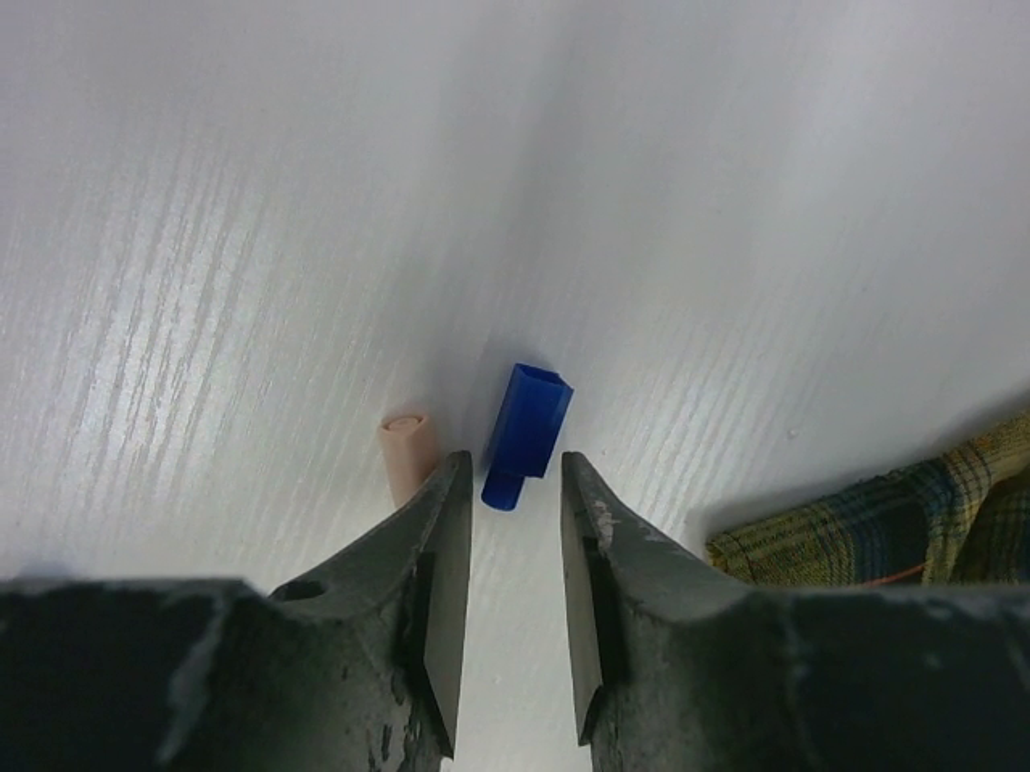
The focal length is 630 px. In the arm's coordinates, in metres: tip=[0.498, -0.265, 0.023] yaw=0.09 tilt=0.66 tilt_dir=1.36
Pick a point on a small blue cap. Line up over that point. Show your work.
Small blue cap: at (538, 398)
Spot straight below the gripper: (514, 465)
Offset right in the image ≈ 0.004 m
Offset up in the image ≈ 0.018 m
Image right, in the arm's axes = (cos(yaw), sin(yaw)) = (cos(0.09), sin(0.09)) = (0.996, 0.090)
Image up, in the arm's axes = (-sin(yaw), cos(yaw)) = (-0.090, 0.996)
Move = offset right × image right + offset up × image up = 0.004 × (0.996, 0.090) + 0.018 × (-0.090, 0.996) = (0.002, 0.018) m
New position = tip + move = (0.498, -0.265) + (0.002, 0.018) = (0.500, -0.247) m
Length of the move = √(0.002² + 0.018²) = 0.018 m
Already lined up (within 0.02 m)? 0.018 < 0.02, so yes
